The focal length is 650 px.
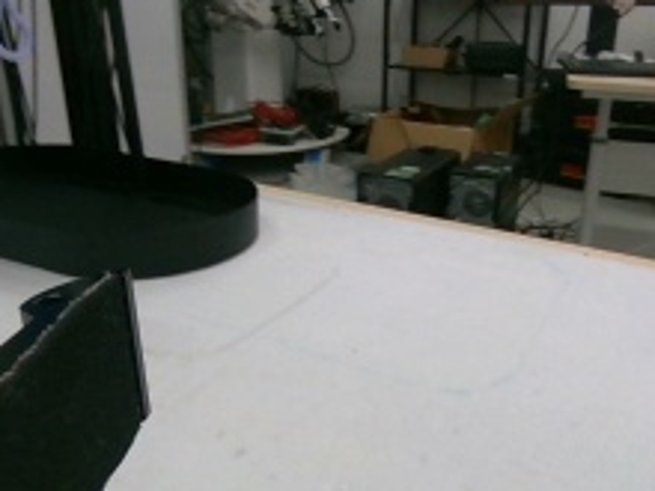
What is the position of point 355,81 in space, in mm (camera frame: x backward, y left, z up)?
(-3494, -160, 874)

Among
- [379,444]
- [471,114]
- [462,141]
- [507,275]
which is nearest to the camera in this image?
[379,444]

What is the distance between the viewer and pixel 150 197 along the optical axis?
55.0 centimetres

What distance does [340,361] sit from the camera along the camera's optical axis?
309 millimetres

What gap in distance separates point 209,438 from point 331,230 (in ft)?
0.785

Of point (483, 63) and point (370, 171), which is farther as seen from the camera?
point (483, 63)

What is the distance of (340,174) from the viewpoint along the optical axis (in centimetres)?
292.0

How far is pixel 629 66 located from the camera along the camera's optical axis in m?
1.429

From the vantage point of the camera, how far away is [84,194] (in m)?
0.558

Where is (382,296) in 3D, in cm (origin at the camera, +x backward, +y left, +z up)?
(-37.5, -3.3, -3.0)

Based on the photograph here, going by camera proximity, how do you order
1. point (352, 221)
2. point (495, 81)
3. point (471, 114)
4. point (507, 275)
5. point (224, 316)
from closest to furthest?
point (224, 316)
point (507, 275)
point (352, 221)
point (471, 114)
point (495, 81)

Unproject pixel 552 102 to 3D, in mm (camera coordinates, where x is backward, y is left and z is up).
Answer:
(-2712, -963, 610)

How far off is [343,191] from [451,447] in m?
2.495

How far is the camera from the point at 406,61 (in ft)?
10.413

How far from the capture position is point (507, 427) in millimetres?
258

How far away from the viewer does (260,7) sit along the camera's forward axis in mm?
2951

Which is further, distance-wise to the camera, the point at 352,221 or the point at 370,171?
the point at 370,171

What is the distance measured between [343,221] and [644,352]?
244mm

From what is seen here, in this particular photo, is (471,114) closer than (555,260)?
No

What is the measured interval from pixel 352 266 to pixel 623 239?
2060 millimetres

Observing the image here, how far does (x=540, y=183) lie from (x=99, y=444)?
2.880 meters

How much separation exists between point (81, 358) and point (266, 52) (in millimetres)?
3321

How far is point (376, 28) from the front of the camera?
3341mm
